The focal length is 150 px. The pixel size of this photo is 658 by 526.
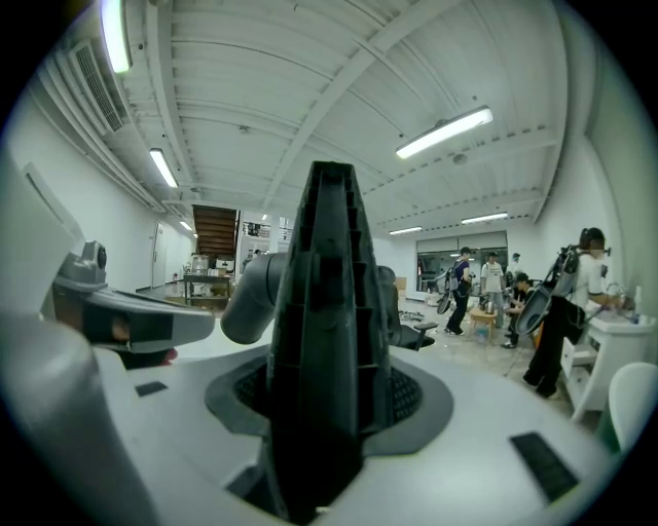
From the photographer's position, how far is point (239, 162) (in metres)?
2.19

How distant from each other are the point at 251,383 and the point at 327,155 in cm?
274.0

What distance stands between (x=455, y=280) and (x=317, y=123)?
10.046ft

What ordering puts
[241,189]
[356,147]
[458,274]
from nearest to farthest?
[356,147] → [458,274] → [241,189]

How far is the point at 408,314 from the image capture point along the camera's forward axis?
11.636ft

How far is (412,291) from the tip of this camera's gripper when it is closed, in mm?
5665

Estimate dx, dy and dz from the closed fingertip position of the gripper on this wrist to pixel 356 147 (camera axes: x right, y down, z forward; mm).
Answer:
(383, -1772, 1818)

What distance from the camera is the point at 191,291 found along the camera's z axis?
2988 mm

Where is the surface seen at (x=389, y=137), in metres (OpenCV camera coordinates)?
(0.777, -1.702, 1.639)

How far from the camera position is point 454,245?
14.320ft

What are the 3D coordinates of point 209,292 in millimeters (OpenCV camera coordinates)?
(-2922, 645, 3174)

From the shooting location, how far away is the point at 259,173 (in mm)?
2561

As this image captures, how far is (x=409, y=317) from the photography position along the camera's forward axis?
3408 millimetres

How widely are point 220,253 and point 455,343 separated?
20.047ft

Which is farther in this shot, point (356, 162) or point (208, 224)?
point (208, 224)

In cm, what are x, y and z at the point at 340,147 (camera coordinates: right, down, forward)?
(15.2, -172.3, 194.2)

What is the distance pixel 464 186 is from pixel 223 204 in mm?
5497

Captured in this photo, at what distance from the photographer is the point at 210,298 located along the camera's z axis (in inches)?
119.62

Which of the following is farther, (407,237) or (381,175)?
(407,237)

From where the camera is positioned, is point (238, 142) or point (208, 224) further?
point (208, 224)

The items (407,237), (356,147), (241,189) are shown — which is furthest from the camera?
(407,237)

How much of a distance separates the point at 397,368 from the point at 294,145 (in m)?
2.47

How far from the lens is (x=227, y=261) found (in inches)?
158.69

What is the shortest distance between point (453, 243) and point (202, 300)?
292.71 inches

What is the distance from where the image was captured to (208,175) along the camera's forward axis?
7.796 feet

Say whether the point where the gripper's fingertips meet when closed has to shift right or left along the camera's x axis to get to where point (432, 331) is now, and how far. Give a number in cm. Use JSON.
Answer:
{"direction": "right", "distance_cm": 194.8}

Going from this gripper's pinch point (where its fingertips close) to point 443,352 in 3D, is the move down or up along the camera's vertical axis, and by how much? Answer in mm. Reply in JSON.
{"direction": "down", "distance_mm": 1156}
